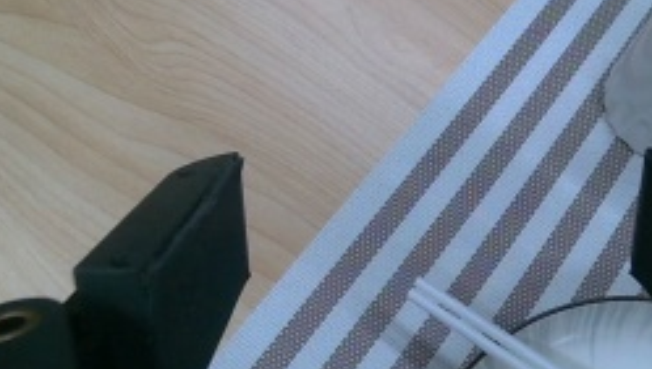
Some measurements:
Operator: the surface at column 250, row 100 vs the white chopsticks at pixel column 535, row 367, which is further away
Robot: The surface at column 250, row 100, by depth.
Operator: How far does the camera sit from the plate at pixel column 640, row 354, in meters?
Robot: It's about 0.220 m away.
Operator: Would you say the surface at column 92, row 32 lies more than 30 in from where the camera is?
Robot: No
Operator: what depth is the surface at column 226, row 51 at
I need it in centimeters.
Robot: It's about 28.9 cm away.
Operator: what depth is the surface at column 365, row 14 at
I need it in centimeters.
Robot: The depth is 29.1 cm.
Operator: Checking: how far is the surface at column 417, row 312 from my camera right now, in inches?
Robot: 9.7 in or so.
